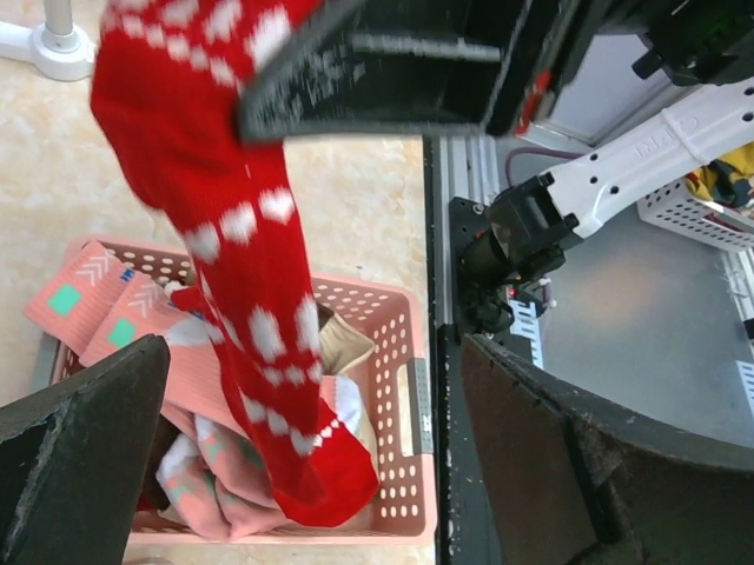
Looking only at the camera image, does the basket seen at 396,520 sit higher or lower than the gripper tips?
In the camera image, the basket seen at 396,520 appears lower than the gripper tips.
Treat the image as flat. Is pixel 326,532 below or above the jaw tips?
Pixel 326,532 appears below the jaw tips in the image.
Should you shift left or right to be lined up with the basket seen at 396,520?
Looks like right.
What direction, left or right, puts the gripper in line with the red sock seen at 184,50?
For the red sock seen at 184,50, it's left.
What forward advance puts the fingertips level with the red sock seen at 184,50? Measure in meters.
Around 0.034 metres forward.
